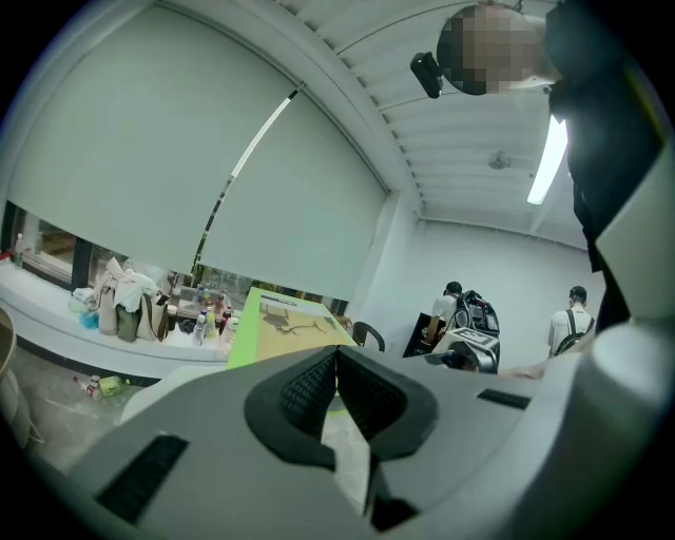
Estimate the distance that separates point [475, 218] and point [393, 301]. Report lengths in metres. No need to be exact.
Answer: 2.12 m
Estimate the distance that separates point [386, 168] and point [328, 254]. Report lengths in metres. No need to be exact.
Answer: 1.44 m
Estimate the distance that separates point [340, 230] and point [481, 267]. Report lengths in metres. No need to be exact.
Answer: 2.49 m
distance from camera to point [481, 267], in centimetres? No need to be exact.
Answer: 216 cm
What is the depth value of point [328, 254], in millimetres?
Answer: 1655 mm
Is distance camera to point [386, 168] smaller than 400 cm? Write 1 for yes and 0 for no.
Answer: 1
